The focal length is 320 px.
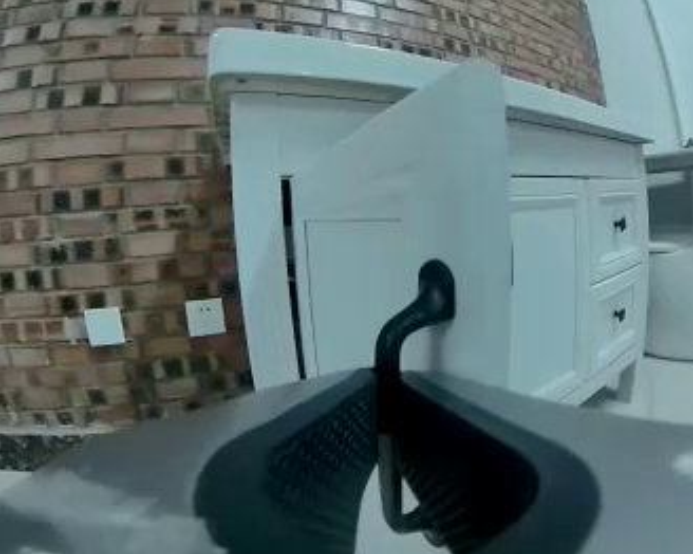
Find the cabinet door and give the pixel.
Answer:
(438, 176)

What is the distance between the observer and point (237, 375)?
775 millimetres

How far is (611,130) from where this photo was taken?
50.9cm

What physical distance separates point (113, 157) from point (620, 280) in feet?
3.950

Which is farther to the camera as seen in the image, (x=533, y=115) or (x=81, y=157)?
(x=81, y=157)

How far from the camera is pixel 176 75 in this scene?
0.569 m

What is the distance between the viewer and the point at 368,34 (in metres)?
0.688

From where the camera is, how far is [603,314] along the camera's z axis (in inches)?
24.57

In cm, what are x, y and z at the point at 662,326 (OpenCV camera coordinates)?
(105.1, 23.0, 81.0)

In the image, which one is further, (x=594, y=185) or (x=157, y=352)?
(x=157, y=352)

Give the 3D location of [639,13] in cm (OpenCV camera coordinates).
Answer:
(154.4, -129.7, 89.1)

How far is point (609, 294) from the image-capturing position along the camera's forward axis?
62.1 centimetres

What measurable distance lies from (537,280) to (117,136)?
87.0 centimetres

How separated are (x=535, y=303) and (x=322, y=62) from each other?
49.2 centimetres

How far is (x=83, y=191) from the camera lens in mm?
564

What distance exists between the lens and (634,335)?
2.423 feet

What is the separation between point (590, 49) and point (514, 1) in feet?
2.260
